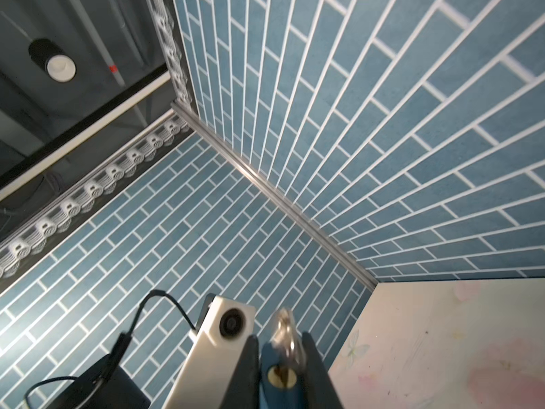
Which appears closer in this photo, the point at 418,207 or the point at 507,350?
the point at 507,350

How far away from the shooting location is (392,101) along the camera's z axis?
339 millimetres

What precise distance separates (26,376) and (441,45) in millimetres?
1052

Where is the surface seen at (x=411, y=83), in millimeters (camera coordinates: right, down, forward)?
(183, -148, 305)

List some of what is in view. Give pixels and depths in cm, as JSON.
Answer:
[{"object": "blue padlock", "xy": [268, 356], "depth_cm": 7.4}]

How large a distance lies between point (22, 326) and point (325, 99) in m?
0.919

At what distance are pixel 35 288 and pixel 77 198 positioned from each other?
0.253 metres

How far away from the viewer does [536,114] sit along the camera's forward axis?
242 mm

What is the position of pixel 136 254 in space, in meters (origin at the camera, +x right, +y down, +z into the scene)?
(-0.416, 0.145, 0.709)

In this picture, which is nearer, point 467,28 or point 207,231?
point 467,28

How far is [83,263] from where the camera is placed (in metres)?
0.678

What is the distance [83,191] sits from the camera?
0.741 meters

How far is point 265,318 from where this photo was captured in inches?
28.09

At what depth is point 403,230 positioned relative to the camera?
0.514 metres

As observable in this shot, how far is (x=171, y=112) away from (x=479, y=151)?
94.8cm

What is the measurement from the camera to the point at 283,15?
14.36 inches

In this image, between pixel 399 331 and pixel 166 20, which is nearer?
pixel 399 331

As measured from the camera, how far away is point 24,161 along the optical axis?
5.427ft
